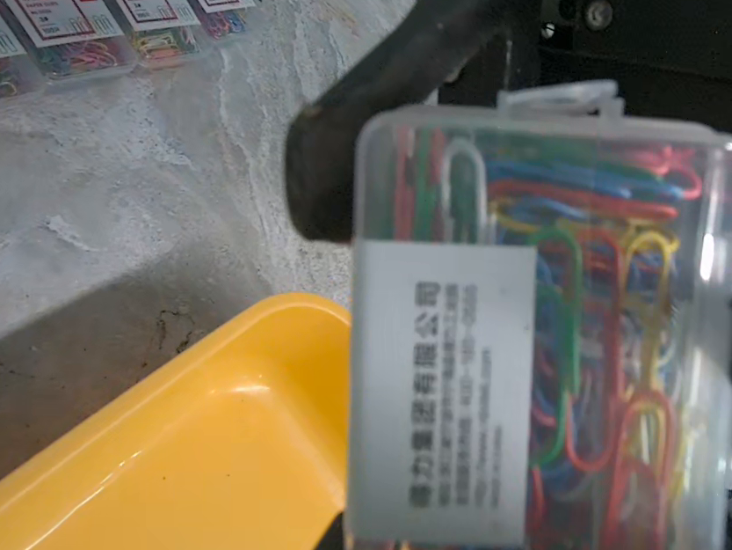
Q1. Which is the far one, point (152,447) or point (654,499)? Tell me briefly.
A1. Point (152,447).

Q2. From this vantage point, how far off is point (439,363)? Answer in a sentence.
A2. The camera is 7.4 cm from point (439,363).

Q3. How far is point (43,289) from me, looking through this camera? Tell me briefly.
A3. Roughly 32.6 cm from the viewpoint.

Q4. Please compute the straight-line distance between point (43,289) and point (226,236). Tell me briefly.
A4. 9.5 cm or so.

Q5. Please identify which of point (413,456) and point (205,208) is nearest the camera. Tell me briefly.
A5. Closer: point (413,456)

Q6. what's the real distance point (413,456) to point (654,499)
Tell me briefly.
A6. Roughly 2.9 cm in a straight line.

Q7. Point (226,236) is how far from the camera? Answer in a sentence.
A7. Point (226,236) sits about 39.2 cm away.

